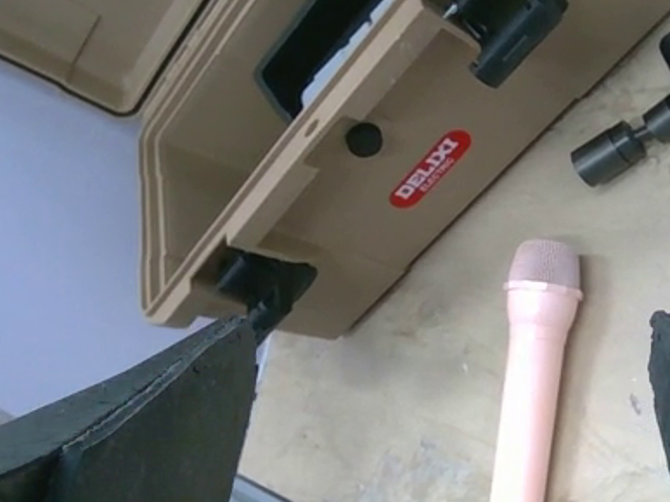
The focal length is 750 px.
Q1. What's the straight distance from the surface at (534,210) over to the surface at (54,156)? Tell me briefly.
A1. Somewhere around 457 millimetres.

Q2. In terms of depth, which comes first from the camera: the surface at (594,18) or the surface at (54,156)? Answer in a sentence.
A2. The surface at (594,18) is nearer the lens.

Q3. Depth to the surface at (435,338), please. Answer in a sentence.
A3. It's roughly 577 millimetres from the lens.

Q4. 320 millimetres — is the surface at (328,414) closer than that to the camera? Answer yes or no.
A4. No

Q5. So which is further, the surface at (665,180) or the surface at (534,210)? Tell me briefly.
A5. The surface at (534,210), by depth.

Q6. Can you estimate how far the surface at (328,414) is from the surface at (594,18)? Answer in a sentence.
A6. They're about 396 millimetres apart.

